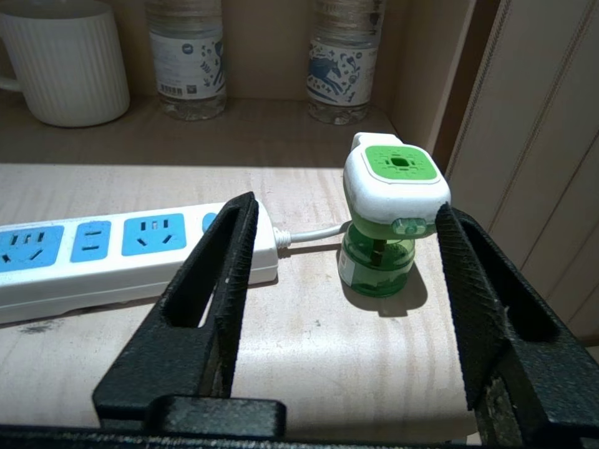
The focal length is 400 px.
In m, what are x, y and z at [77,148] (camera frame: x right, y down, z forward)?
(-0.199, -0.069, 0.364)

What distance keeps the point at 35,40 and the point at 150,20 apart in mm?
92

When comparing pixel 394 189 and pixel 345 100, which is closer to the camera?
pixel 394 189

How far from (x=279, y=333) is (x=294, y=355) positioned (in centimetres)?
1.5

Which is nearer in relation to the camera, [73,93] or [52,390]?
[52,390]

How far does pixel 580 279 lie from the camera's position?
876 mm

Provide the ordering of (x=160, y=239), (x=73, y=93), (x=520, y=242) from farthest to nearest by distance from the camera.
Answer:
(x=520, y=242), (x=73, y=93), (x=160, y=239)

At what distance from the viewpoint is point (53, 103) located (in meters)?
0.369

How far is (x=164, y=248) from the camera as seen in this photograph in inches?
9.06

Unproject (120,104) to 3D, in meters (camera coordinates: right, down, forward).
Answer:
(-0.178, -0.119, 0.403)

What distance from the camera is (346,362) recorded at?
0.220 meters

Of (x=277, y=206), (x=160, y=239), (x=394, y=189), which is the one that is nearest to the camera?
(x=394, y=189)

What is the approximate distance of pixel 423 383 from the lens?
22.2cm

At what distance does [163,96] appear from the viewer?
0.405m

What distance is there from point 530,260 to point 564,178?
0.211 meters

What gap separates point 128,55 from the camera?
1.396ft

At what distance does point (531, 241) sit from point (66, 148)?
2.612 ft

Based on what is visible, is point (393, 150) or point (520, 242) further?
point (520, 242)

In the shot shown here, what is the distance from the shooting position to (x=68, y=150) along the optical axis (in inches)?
14.15

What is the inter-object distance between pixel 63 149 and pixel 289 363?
0.287 m

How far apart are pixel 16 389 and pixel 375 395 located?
18.4 centimetres

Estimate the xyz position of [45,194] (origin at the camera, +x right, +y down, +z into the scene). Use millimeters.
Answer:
(-191, -23, 307)

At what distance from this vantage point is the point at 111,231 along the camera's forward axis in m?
0.239
